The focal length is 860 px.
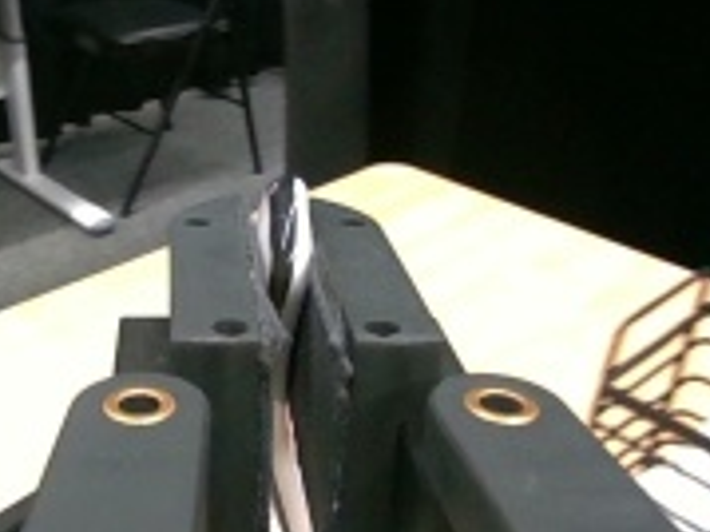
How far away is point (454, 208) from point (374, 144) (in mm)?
1090

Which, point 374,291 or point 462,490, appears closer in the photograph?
point 462,490

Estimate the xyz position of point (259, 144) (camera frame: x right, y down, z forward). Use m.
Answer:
(-0.282, -0.351, 2.492)

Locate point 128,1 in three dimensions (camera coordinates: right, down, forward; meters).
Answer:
(-0.602, -0.705, 2.224)

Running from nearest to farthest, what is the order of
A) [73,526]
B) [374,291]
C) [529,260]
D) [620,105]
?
[73,526] < [374,291] < [529,260] < [620,105]

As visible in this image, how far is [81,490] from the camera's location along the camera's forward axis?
6.1 cm

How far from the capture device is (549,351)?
1.794 feet

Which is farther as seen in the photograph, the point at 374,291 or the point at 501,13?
the point at 501,13

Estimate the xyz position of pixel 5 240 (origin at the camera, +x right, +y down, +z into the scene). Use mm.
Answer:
(-839, -62, 1965)

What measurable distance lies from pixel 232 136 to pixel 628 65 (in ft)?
4.869

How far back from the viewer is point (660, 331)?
0.583 m

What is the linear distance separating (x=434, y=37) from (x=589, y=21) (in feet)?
1.126

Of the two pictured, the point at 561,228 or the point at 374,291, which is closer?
the point at 374,291

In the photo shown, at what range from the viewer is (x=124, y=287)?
0.574 m

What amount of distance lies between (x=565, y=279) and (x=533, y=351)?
96 mm

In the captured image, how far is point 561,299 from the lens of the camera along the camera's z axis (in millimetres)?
600

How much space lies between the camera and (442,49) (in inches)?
62.70

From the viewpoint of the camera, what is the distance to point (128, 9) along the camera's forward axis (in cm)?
214.0

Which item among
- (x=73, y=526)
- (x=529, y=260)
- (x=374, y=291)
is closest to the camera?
(x=73, y=526)

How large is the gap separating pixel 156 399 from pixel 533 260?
1.931ft

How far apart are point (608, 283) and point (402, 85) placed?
1.150 m

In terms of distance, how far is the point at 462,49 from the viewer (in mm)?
1548

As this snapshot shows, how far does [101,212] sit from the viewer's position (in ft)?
6.728
